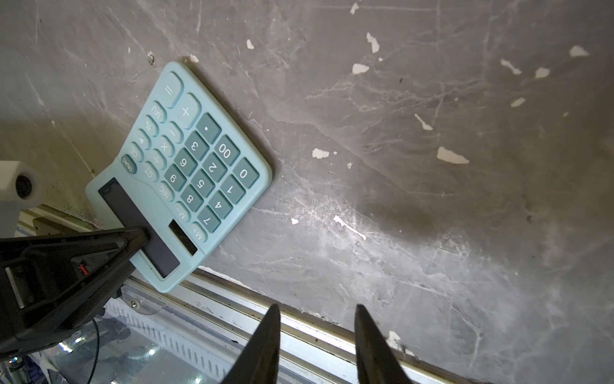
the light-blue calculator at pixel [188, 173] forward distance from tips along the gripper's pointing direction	10 centimeters
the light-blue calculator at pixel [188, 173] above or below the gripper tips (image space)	above
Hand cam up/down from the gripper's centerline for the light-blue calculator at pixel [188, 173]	up
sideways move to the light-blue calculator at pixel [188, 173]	10 centimeters left
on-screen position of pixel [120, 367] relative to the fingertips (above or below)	below
